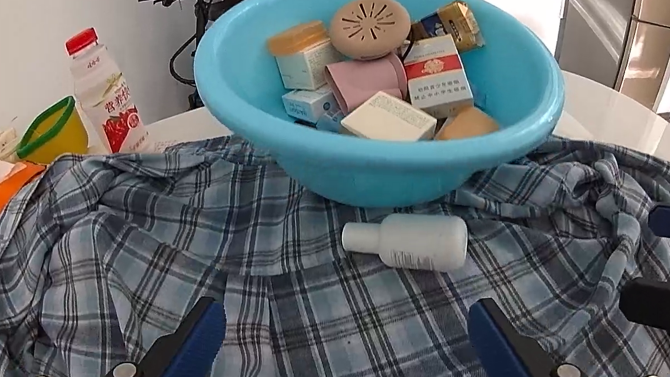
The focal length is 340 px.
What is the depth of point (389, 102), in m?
0.279
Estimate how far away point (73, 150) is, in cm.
37.9
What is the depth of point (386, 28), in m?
0.297
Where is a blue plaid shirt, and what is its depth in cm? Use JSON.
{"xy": [325, 332], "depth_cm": 22.6}
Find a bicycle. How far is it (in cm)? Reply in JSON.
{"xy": [198, 10], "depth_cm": 105.4}
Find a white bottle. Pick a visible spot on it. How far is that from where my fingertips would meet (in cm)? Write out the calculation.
Where the fingertips would meet: at (346, 296), depth: about 13.1 cm
White bottle: at (406, 243), depth: about 23.0 cm
Ahead = object depth - fingertip depth = 23.0 - 13.1 = 9.9 cm
Right of the fingertips: about 4.1 cm
Down from the fingertips: about -1.0 cm
Total distance = sqrt(ahead^2 + right^2 + down^2) = sqrt(9.9^2 + 4.1^2 + (-1.0)^2) = 10.8 cm
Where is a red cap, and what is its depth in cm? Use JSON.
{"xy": [81, 42], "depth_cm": 26.3}
